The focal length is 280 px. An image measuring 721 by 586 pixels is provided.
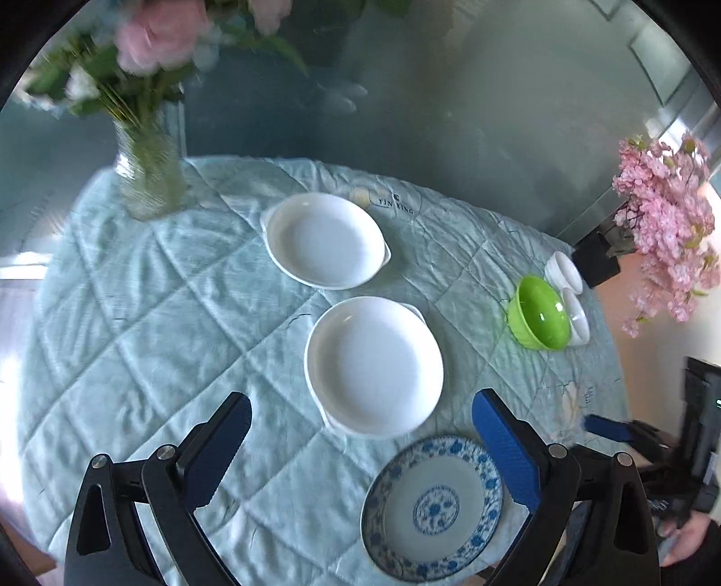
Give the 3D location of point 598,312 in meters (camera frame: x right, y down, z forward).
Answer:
(0.623, -0.002, 0.533)

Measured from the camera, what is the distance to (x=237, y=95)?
1.040 feet

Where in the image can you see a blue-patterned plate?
(431, 505)

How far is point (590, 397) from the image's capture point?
0.40 m

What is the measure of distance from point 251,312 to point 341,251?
13.0cm

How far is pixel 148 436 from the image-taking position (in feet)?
0.57

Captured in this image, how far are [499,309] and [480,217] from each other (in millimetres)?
184

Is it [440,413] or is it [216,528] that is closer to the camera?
[216,528]

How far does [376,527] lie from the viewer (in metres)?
0.20

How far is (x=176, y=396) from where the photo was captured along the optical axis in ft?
0.66

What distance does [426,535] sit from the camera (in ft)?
0.70

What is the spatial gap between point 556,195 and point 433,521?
30.64 inches

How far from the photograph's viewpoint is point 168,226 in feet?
0.84

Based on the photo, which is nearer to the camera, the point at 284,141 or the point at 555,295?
the point at 555,295

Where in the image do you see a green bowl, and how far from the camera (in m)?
(539, 313), 0.391 m

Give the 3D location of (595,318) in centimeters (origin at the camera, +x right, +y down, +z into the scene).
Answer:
(58.9, 1.4, 51.4)

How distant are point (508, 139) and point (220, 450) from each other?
647 millimetres

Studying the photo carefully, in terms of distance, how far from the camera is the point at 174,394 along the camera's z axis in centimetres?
20.0

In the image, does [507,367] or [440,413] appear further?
[507,367]
